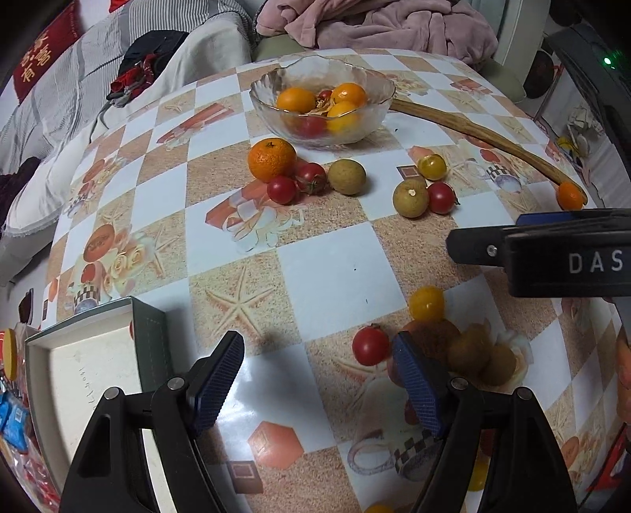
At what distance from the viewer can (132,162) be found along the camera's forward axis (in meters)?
0.21

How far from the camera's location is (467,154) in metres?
0.19

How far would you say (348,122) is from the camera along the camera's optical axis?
0.15m

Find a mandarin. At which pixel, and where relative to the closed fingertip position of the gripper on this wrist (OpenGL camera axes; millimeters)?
(272, 159), offset (-32, 112, -27)

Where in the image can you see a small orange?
(570,195)

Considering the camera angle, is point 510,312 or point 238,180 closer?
point 510,312

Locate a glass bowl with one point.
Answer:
(373,85)

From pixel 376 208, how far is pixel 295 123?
88 mm

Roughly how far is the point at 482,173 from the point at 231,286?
0.24 m

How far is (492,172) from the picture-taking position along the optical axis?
0.601 ft

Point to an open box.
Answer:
(91, 367)

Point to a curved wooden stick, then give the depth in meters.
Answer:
(473, 130), 0.197 meters

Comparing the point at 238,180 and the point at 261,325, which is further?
the point at 238,180

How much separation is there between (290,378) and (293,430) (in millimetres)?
32

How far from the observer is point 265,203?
17.3 cm

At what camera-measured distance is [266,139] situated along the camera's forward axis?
161 mm

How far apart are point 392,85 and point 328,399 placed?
9.72 inches

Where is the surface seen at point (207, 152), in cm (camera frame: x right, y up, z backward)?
(-11.0, 11.6, -20.3)

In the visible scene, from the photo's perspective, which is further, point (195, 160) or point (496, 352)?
point (195, 160)

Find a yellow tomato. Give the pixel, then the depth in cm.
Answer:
(432, 166), 16.3 cm

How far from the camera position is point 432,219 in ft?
0.53

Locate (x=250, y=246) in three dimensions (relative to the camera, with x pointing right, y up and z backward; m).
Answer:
(-0.046, 0.016, -0.160)

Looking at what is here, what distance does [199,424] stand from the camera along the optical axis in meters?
0.06
